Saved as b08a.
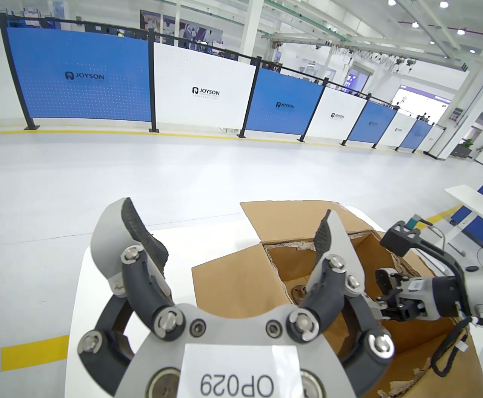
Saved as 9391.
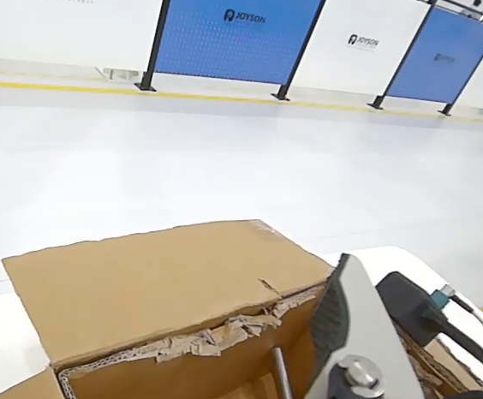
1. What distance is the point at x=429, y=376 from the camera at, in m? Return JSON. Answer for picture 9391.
{"answer_m": 0.39}
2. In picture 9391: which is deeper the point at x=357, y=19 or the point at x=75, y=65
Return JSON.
{"answer": "point at x=357, y=19"}
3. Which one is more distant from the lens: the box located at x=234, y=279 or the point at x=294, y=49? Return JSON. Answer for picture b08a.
{"answer": "point at x=294, y=49"}
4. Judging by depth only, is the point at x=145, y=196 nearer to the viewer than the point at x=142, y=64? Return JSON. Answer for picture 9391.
{"answer": true}
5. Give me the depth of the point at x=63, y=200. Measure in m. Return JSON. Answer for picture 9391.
{"answer_m": 1.64}
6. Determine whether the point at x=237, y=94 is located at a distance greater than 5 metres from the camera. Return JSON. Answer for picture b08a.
{"answer": false}
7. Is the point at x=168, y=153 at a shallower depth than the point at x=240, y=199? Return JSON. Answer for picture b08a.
{"answer": false}
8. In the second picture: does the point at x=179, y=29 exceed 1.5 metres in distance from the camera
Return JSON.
{"answer": true}
